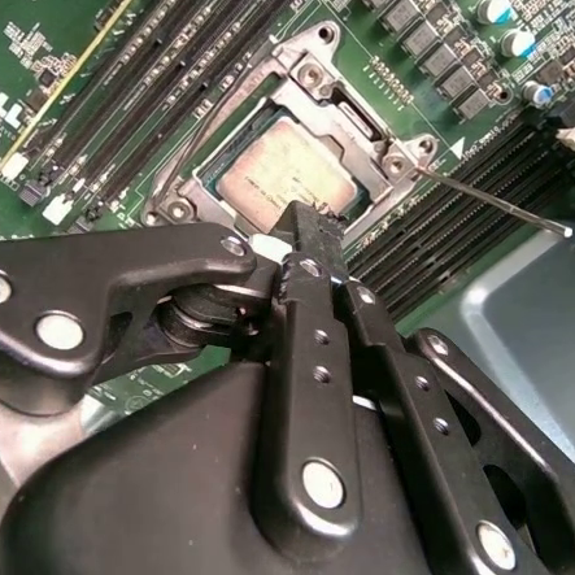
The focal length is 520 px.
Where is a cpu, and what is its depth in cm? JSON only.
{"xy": [284, 174], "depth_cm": 19.1}
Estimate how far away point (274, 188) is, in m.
0.194
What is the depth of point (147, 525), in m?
0.058
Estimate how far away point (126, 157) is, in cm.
19.3
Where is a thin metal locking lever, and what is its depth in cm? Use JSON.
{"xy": [500, 203], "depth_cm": 15.3}
